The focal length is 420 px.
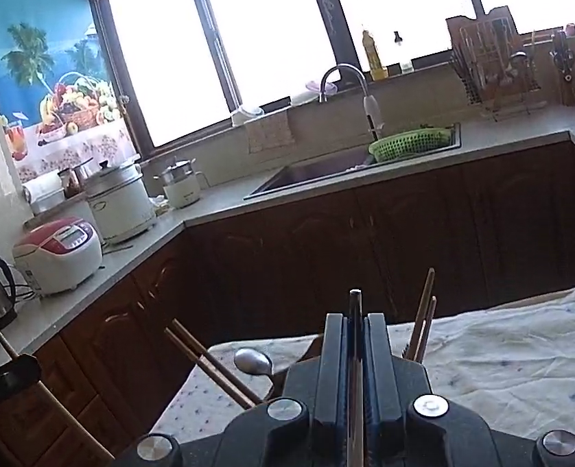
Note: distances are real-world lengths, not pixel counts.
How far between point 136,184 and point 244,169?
0.587 metres

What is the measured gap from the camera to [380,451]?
7.0 cm

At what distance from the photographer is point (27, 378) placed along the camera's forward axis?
0.217m

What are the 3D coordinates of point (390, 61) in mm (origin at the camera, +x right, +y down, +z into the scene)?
(437, -754, 1699)

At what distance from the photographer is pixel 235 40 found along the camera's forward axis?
2.049 meters

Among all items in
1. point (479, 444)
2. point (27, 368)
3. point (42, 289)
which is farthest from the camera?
point (42, 289)

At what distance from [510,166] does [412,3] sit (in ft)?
3.305

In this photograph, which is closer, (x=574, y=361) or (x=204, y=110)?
(x=574, y=361)

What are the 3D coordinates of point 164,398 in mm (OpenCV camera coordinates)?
(-447, 575, 1368)

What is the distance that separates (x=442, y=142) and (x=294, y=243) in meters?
0.619

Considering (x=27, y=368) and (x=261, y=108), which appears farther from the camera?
(x=261, y=108)

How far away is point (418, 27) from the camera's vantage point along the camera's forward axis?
1679 millimetres

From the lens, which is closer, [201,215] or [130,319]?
[130,319]

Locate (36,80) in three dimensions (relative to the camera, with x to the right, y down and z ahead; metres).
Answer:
(-1.312, -0.744, 1.774)

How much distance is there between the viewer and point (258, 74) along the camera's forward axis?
2.078m

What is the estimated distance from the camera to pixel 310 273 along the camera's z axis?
5.027ft

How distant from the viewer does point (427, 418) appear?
2.80 inches

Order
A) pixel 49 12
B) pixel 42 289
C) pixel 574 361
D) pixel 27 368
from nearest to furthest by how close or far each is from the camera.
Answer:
pixel 27 368 → pixel 574 361 → pixel 42 289 → pixel 49 12

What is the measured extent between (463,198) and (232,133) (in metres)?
1.214

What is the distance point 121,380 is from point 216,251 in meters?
0.635

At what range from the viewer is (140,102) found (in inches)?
94.04

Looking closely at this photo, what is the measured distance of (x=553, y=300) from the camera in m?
0.495

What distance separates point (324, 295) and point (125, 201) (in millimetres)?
878
